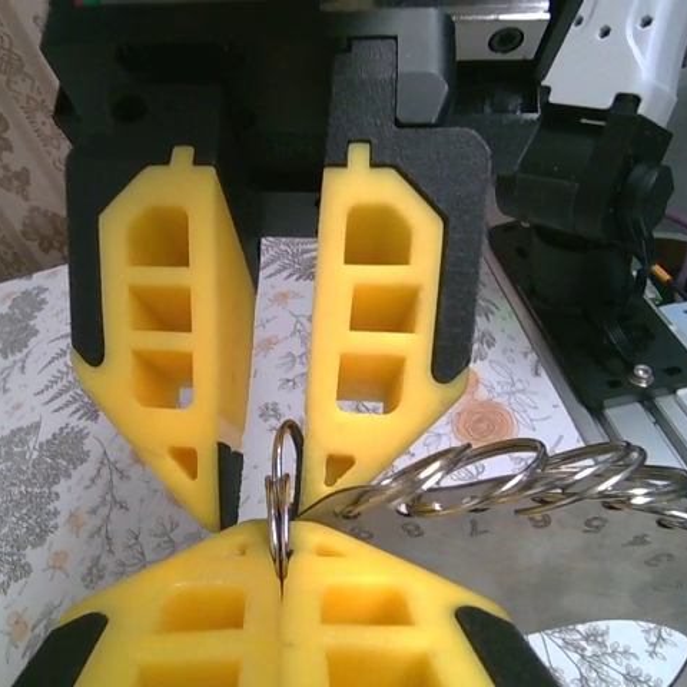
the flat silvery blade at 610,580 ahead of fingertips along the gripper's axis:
15 millimetres
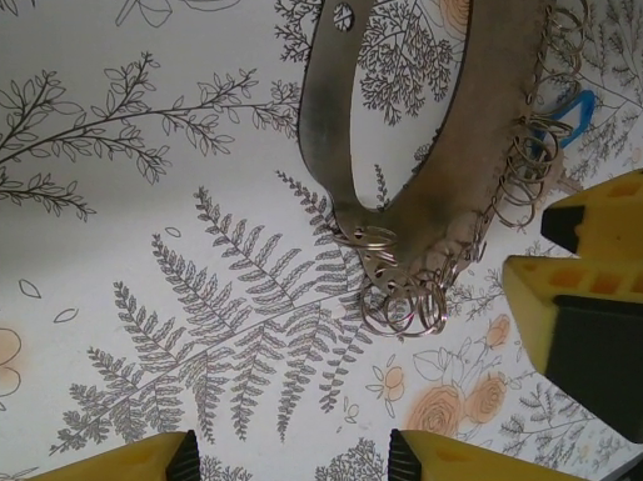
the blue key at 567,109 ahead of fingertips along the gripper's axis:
177 millimetres
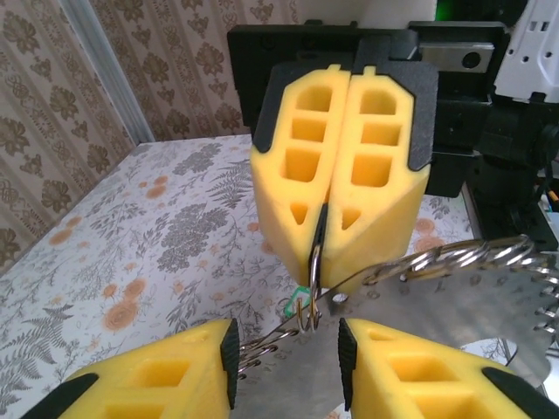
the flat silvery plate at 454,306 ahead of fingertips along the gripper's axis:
11 millimetres
